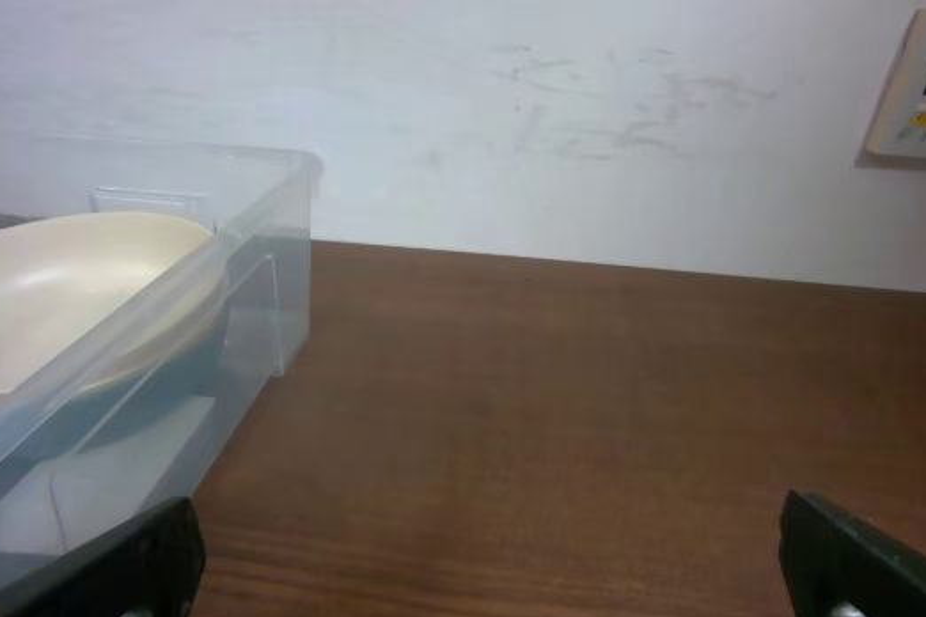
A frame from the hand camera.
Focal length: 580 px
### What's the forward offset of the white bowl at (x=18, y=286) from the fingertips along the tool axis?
29.3 centimeters

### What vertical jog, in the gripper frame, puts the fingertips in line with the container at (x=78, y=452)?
5.7 centimeters down

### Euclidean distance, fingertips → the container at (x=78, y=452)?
17.8 centimeters

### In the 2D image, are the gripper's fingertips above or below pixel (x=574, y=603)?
above

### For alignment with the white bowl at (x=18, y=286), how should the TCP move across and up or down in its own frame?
31.9 centimeters to the left; 7.3 centimeters down

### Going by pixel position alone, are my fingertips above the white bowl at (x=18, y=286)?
no

